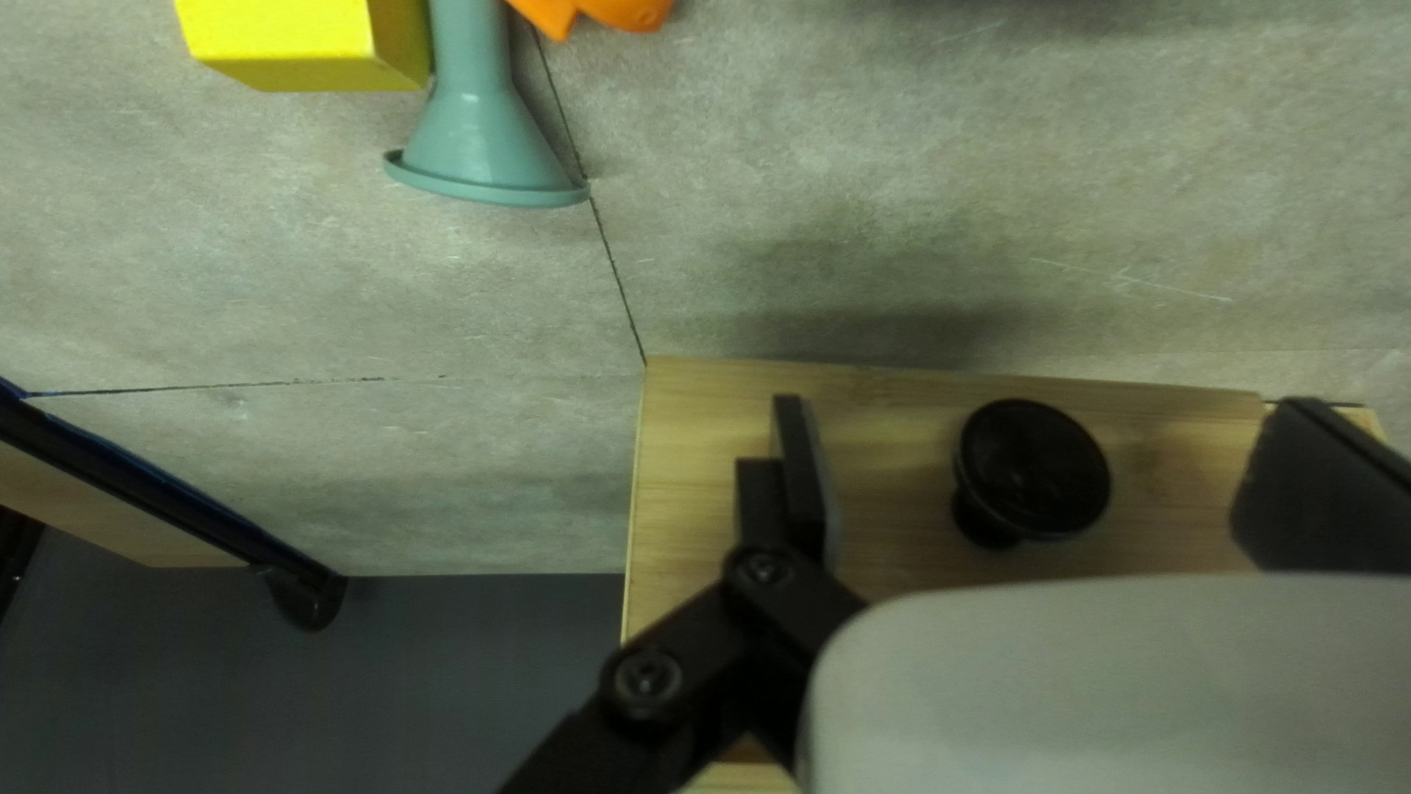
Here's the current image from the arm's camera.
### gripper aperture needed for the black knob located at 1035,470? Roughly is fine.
3 cm

